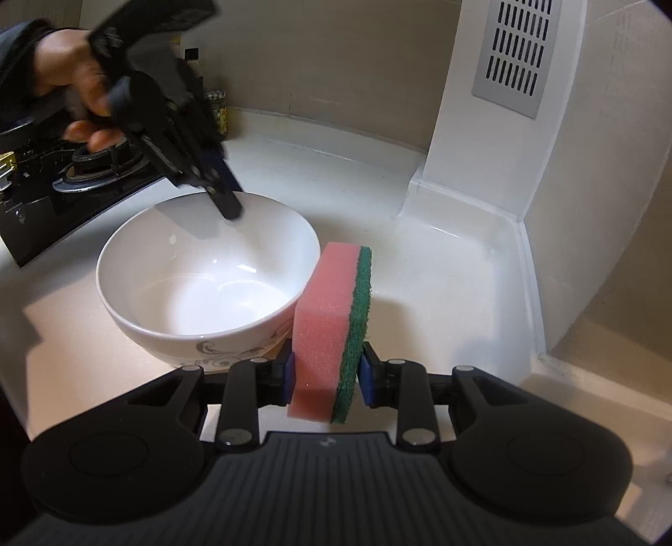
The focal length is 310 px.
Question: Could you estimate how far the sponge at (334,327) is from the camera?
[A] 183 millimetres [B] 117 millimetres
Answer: [B] 117 millimetres

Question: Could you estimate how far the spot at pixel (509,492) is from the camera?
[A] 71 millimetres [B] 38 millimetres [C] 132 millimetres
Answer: [B] 38 millimetres

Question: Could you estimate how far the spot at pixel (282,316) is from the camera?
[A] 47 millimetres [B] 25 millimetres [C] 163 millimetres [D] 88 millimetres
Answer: [C] 163 millimetres

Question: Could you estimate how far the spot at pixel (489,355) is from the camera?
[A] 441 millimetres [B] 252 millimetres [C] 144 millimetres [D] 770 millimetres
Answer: [B] 252 millimetres

